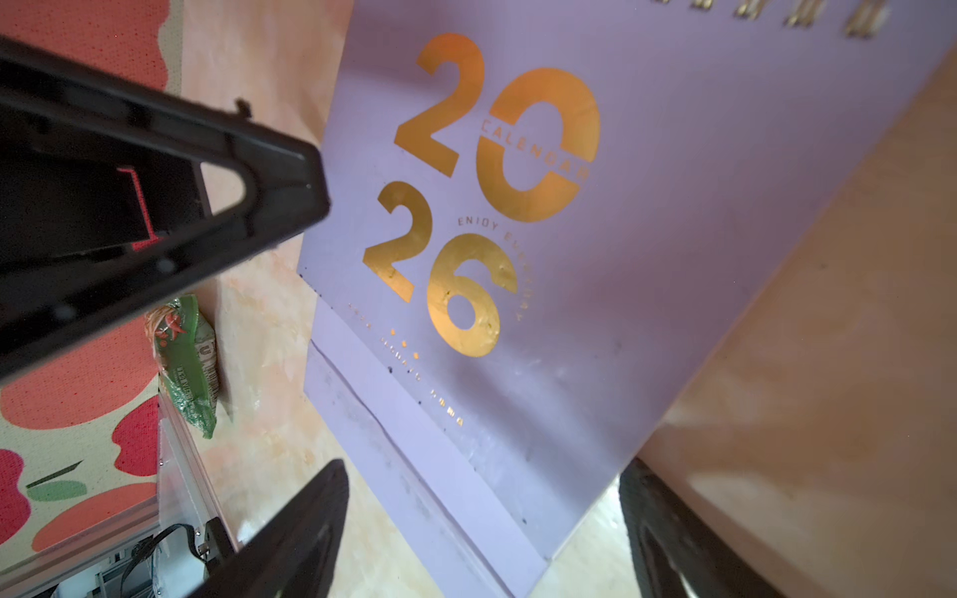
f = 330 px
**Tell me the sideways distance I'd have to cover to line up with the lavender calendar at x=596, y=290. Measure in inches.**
Roughly 1.3in right.

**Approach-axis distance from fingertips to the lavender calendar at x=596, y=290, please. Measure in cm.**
About 2.3cm.

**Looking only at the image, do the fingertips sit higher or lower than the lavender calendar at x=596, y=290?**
In the image, the fingertips appear lower than the lavender calendar at x=596, y=290.

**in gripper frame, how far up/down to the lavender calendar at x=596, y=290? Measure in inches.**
The gripper should go 1.8in up.

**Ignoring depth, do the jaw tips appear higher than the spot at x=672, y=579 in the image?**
Yes.

